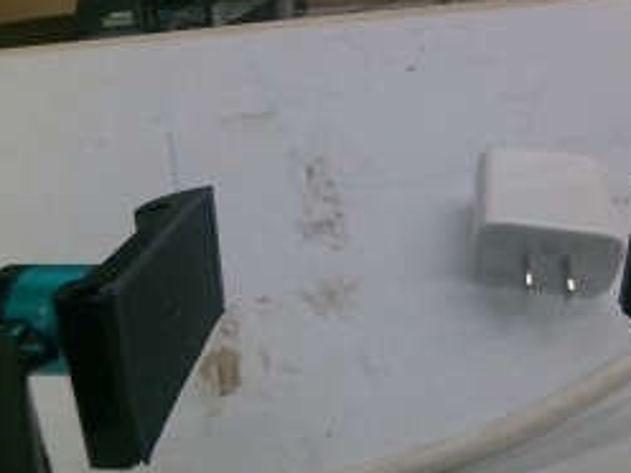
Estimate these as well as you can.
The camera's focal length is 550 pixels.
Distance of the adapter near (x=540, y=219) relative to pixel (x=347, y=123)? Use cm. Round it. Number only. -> 14
